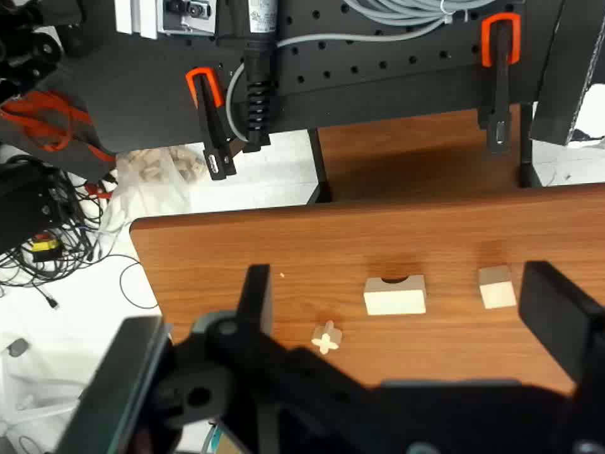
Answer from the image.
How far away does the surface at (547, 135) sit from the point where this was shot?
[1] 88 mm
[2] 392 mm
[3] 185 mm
2

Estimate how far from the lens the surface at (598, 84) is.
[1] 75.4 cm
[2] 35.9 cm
2

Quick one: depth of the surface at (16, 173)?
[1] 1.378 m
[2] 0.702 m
1

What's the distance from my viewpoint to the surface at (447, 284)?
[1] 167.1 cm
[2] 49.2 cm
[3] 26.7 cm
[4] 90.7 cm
2

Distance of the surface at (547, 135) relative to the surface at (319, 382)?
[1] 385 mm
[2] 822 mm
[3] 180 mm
1

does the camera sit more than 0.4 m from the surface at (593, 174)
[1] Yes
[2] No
1

